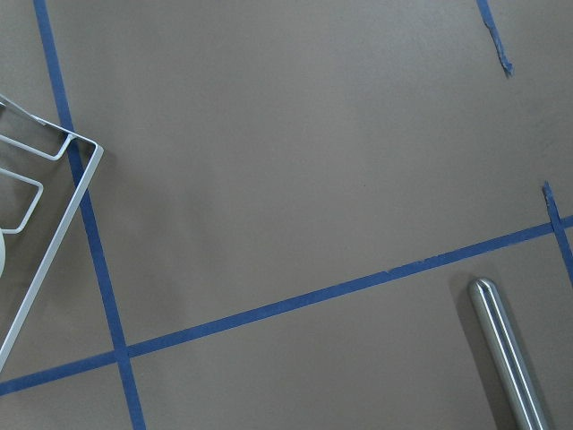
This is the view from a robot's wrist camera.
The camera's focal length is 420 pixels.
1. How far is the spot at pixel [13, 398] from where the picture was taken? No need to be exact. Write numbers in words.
Thirteen inches
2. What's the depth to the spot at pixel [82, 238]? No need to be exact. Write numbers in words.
Fourteen inches
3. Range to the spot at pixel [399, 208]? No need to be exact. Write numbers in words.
Fifteen inches
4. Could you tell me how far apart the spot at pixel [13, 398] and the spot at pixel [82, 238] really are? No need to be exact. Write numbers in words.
Five inches
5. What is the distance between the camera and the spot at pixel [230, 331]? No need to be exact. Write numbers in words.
Fourteen inches
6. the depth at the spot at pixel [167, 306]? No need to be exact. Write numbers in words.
Fourteen inches
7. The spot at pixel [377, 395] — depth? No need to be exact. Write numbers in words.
Fourteen inches
